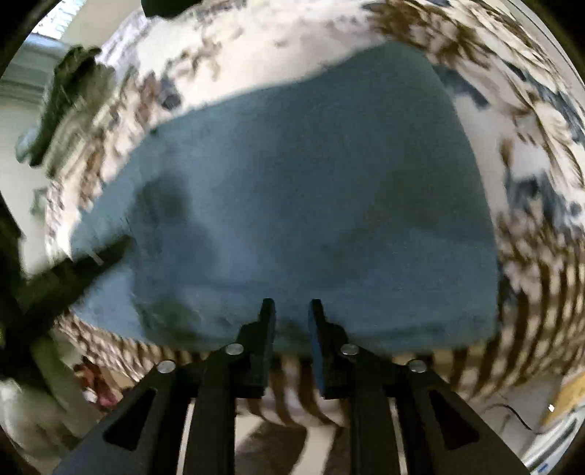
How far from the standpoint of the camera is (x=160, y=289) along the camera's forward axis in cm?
22.6

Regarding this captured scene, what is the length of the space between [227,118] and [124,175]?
0.667ft

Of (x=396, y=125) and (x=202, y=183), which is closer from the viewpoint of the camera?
(x=396, y=125)

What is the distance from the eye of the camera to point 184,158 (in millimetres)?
214

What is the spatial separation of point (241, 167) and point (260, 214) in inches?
1.95

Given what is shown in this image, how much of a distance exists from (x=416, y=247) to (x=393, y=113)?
0.334 feet

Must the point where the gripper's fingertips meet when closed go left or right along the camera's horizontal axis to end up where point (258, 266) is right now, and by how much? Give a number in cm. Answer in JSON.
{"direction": "left", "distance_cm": 3.2}

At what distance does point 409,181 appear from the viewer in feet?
0.443

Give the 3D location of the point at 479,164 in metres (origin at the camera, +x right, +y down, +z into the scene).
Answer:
(0.136, -0.059, 0.114)

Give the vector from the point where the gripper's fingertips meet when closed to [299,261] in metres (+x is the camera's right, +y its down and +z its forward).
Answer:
(0.001, -0.023, 0.039)

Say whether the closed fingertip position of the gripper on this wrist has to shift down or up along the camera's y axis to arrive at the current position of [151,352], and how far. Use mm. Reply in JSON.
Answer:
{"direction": "down", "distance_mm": 115}

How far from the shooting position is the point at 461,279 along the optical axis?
11.8 centimetres

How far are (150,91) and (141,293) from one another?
358 mm

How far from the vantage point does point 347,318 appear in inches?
5.75

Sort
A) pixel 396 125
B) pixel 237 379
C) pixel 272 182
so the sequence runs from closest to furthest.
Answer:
1. pixel 237 379
2. pixel 396 125
3. pixel 272 182

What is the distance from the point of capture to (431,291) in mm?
126

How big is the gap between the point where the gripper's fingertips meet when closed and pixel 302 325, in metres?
0.042

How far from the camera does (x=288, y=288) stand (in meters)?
0.170

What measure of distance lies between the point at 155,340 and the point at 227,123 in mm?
275

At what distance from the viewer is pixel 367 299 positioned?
144mm

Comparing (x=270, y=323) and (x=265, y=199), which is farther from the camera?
(x=265, y=199)

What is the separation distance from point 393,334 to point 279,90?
231 millimetres

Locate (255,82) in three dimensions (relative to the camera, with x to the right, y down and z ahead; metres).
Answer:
(-0.047, -0.185, 0.200)

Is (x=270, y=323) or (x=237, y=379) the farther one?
(x=270, y=323)

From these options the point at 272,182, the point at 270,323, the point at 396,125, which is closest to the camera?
the point at 270,323

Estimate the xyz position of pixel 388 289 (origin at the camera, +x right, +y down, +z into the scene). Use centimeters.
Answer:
(6.2, 3.1, 13.9)

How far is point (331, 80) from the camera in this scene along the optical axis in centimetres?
15.5
